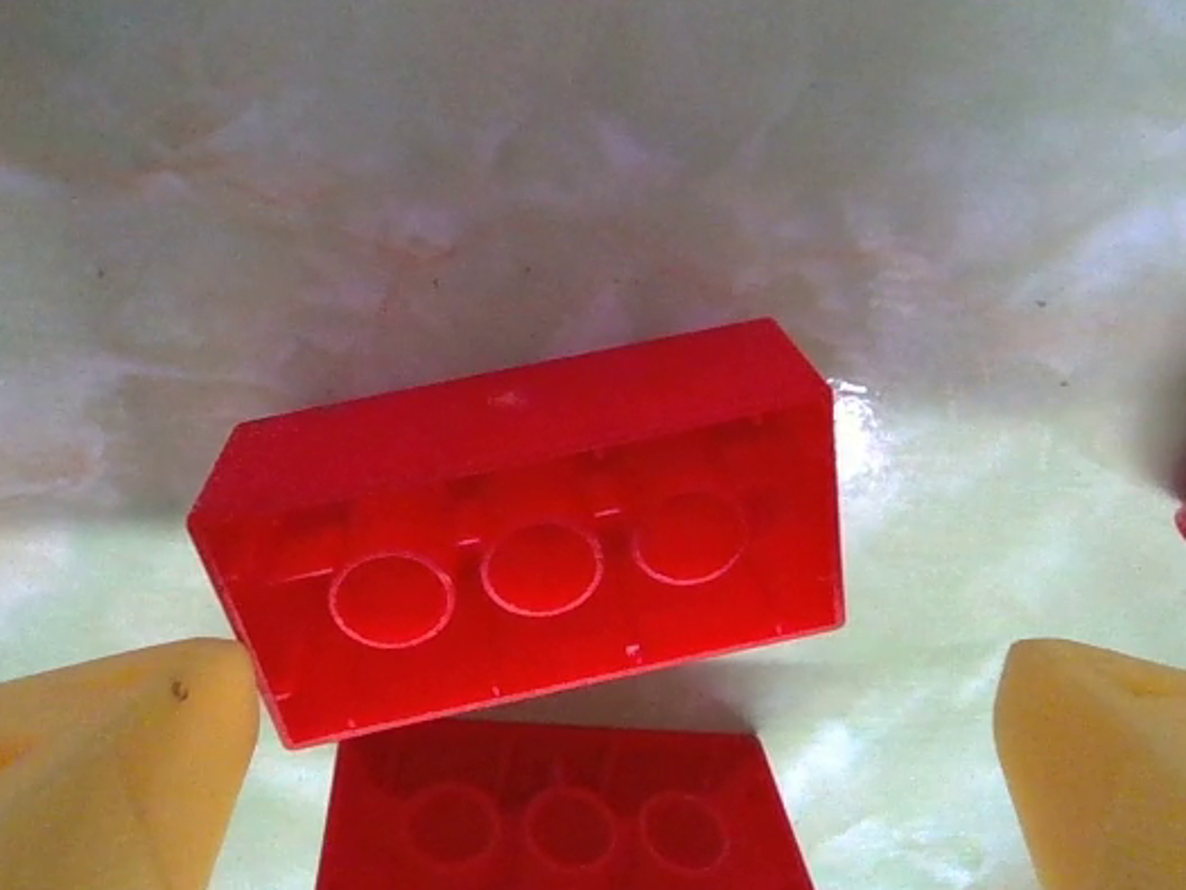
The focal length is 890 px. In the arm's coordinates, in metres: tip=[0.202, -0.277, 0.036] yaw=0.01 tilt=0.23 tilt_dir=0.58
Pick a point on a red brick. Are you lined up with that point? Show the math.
Red brick: pixel (525, 531)
Spot straight below the gripper: (612, 590)
Offset right in the picture ≈ -0.009 m
Offset up in the picture ≈ 0.008 m
Picture right, in the arm's axes = (cos(yaw), sin(yaw)) = (cos(0.01), sin(0.01)) = (1.000, 0.010)
Picture up, in the arm's axes = (-sin(yaw), cos(yaw)) = (-0.010, 1.000)
Move = offset right × picture right + offset up × picture up = -0.009 × (1.000, 0.010) + 0.008 × (-0.010, 1.000) = (-0.009, 0.008) m
Target = tip + move = (0.202, -0.277) + (-0.009, 0.008) = (0.193, -0.269) m
Distance to move = √((-0.009)² + 0.008²) = 0.012 m
Lined up (within 0.02 m)? 0.012 < 0.02, so yes
